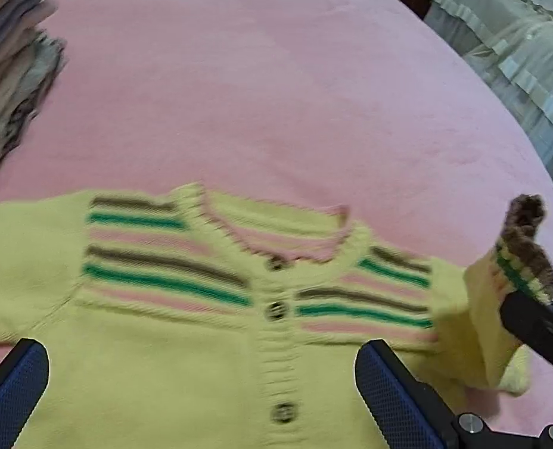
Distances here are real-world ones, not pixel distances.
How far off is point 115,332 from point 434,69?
0.769 meters

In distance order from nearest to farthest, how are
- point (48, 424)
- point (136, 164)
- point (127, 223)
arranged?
point (48, 424), point (127, 223), point (136, 164)

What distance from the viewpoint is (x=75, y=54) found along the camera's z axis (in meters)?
0.422

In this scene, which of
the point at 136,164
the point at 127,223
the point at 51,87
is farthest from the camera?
the point at 51,87

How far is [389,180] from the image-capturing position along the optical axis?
0.390 meters

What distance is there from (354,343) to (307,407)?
0.059m

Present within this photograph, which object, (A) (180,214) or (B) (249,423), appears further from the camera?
(A) (180,214)

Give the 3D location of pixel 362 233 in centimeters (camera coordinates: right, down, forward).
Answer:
(7.5, 0.7, 31.4)

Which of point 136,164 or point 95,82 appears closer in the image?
point 136,164

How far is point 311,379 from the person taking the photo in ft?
0.740

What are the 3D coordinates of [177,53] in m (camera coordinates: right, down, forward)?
(-0.129, -0.244, 0.464)

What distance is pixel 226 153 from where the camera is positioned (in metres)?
0.350

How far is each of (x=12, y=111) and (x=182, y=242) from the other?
0.239 meters

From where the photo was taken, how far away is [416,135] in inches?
18.61

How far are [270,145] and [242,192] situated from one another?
0.256 ft

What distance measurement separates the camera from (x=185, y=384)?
20.1cm

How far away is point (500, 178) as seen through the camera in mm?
482

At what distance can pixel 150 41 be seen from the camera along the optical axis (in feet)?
1.574

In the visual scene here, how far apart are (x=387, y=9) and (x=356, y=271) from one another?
3.341 ft

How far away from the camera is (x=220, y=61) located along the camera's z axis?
1.540 ft

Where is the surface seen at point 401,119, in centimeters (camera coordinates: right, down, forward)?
(18.2, -14.6, 48.8)

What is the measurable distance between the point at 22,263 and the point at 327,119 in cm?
36.1

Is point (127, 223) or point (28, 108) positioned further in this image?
point (28, 108)
